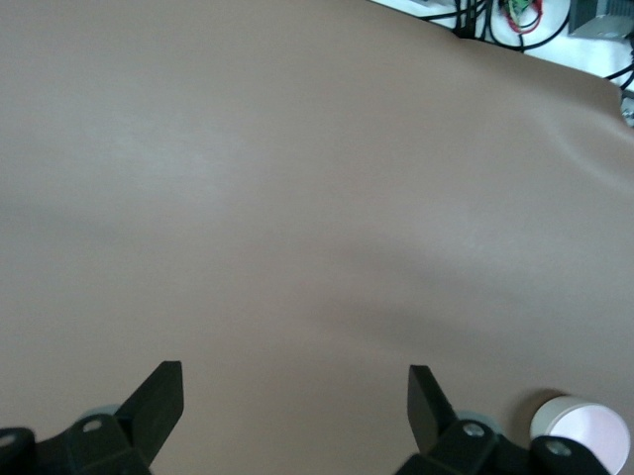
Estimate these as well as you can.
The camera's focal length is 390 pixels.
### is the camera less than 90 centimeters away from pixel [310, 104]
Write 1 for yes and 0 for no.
1

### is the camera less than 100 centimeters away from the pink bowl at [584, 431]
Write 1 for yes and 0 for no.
1

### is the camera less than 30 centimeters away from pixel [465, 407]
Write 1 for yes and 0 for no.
0

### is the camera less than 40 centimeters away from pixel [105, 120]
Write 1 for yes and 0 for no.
0

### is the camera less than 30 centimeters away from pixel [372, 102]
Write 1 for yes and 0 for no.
0

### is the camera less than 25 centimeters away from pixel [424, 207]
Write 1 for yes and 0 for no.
0

